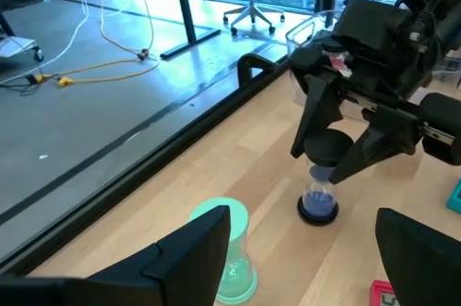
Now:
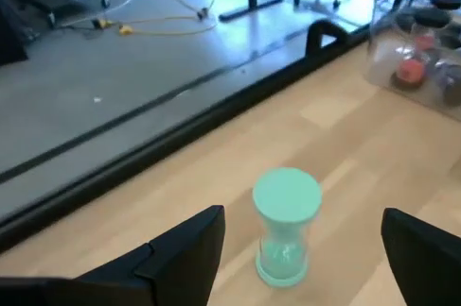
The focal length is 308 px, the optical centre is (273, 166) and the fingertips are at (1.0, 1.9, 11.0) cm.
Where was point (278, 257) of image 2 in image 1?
[227, 277]
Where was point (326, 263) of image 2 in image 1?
[273, 275]
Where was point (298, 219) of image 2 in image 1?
[239, 240]
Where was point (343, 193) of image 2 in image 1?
[282, 209]
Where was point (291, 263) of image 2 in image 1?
[240, 280]
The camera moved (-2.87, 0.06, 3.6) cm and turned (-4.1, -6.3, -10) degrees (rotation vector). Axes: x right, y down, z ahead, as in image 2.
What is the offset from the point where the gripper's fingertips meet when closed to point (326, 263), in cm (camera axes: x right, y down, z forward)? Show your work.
Match in image 1: (273, 275)
Lens distortion: small
Without the rotation = (273, 275) rotated by (4.1, 6.3, 10) degrees = (290, 252)
Disparity in x = 290 - 326 = -36 px
Pixels from centre = 290 - 273 = 17 px
Depth = (focal length * move right - pixels from centre * move ahead) / disparity = (308 * (-2.87) - 17 * 3.6) / (-36) = (-883.96 - 61.2) / (-36) = -945.16 / (-36) = 26.3 cm
Right of the camera = (x - centre x) * depth / focal length = (326 - 273) * 26.3 / 308 = 4.5 cm
Down from the camera = (y - centre y) * depth / focal length = (263 - 166) * 26.3 / 308 = 8.3 cm
From the fingertips = (right, down, depth) - fingertips = (4.5, 8.3, 26.3) - (1.0, 1.9, 11.0) = (3.5, 6.4, 15.3) cm
Between the fingers? no
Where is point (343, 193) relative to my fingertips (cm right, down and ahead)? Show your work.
Match in image 1: (282, 209)
Lens distortion: small
Without the rotation = (282, 209) rotated by (4.1, 6.3, 10) degrees = (310, 191)
Disparity in x = 310 - 343 = -33 px
Pixels from centre = 310 - 273 = 37 px
Depth = (focal length * move right - pixels from centre * move ahead) / disparity = (308 * (-2.87) - 37 * 3.6) / (-33) = (-883.96 - 133.2) / (-33) = -1017.16 / (-33) = 30.8 cm
Right of the camera = (x - centre x) * depth / focal length = (343 - 273) * 30.8 / 308 = 7.0 cm
Down from the camera = (y - centre y) * depth / focal length = (193 - 166) * 30.8 / 308 = 2.7 cm
From the fingertips = (right, down, depth) - fingertips = (7.0, 2.7, 30.8) - (1.0, 1.9, 11.0) = (6.0, 0.8, 19.8) cm
Between the fingers? no
